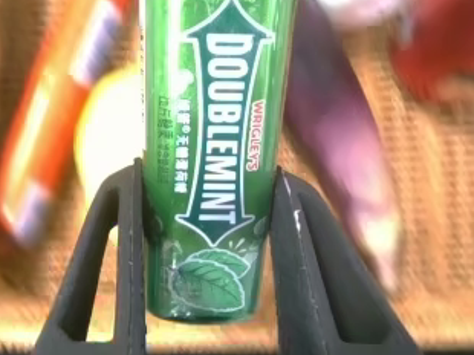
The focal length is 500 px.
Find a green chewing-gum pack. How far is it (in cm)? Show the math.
Position in the image: (217, 143)
Opposite edges: (146, 146), (277, 146)
Size in pixels = 277 − 146 = 131 px
Real size ≈ 2.8 cm
Depth = focal length × real size / size in pixels = 500 × 2.8 / 131 = 10.7 cm
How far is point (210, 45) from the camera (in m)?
0.09
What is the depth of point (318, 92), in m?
0.22
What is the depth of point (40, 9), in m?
0.26
